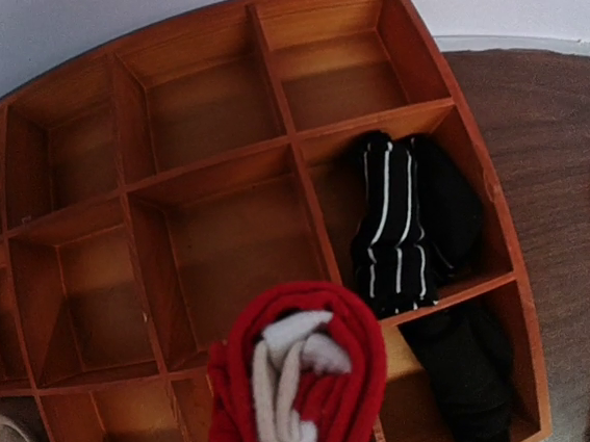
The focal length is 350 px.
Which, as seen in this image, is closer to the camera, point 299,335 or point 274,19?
point 299,335

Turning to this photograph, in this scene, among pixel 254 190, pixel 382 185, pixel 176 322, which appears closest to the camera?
pixel 382 185

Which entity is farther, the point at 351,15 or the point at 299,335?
the point at 351,15

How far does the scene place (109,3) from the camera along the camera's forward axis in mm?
149

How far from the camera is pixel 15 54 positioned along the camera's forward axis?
153mm

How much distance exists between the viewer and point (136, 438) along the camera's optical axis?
6.83 inches

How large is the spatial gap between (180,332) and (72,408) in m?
0.090

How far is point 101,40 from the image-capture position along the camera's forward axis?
0.173 m

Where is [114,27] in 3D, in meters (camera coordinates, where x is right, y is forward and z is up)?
(-0.107, 0.167, 0.115)

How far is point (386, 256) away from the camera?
0.142m

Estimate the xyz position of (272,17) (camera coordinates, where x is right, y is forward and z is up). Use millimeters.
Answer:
(-13, 176, 116)

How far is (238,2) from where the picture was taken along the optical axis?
165 mm

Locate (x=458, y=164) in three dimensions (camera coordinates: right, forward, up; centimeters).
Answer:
(8.0, 15.8, 2.8)

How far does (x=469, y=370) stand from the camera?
0.135 metres

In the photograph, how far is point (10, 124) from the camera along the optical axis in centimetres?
16.8

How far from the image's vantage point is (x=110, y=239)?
0.192 metres

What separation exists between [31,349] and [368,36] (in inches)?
10.82

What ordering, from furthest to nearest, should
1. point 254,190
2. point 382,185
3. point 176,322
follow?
point 254,190, point 176,322, point 382,185

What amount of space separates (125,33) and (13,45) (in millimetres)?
74

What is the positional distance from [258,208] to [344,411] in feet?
0.456

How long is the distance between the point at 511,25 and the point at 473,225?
187mm

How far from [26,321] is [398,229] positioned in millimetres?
200
